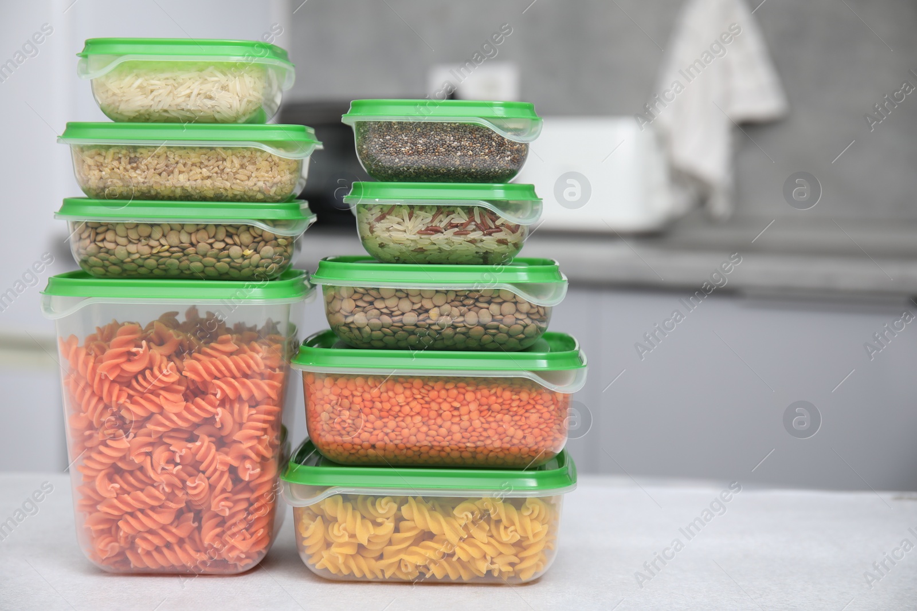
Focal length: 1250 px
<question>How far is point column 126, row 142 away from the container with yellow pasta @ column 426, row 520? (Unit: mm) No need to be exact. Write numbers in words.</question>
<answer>two hundred thirty-four millimetres</answer>
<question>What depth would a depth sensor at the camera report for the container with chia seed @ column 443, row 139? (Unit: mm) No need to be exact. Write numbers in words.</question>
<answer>six hundred fourteen millimetres</answer>
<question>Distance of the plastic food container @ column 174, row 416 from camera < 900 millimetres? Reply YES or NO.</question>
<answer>YES</answer>
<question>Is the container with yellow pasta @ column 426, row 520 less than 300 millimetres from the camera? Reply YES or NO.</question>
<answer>NO</answer>
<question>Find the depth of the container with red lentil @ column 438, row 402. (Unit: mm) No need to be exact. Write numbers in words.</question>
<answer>six hundred two millimetres</answer>
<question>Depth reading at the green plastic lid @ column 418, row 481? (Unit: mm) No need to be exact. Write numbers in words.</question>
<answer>six hundred millimetres</answer>
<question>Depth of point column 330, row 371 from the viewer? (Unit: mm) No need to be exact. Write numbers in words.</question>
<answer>six hundred seven millimetres</answer>
